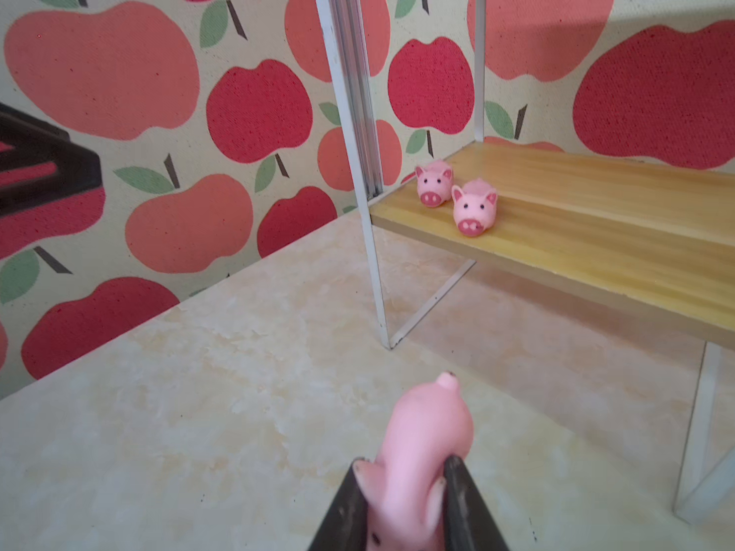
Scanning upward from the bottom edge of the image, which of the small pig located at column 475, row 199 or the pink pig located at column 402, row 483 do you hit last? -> The small pig.
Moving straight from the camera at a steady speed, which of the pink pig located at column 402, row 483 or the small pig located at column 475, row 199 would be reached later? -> The small pig.
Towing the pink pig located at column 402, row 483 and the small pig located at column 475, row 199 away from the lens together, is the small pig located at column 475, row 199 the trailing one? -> No.
